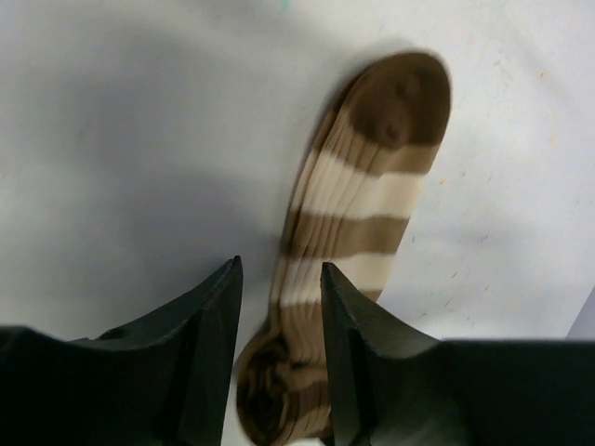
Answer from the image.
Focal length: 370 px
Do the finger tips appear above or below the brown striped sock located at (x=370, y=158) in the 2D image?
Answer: below
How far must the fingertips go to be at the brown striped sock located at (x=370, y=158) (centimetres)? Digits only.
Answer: 6.4
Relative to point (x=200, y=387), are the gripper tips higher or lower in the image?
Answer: higher
